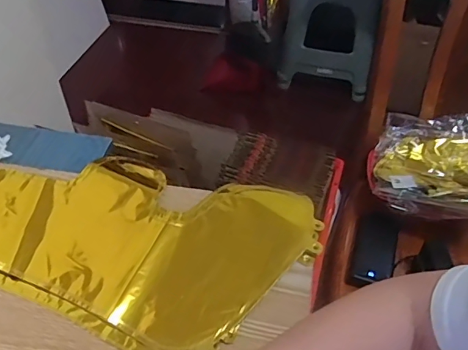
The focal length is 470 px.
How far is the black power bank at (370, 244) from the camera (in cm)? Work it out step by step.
Edges: (378, 212), (364, 285)
Real size ≈ 13.8 cm
Size in pixels = sqrt((378 - 364)^2 + (285 - 212)^2) = 74 px
Depth = focal length * real size / size in pixels = 470 * 13.8 / 74 = 87.6 cm
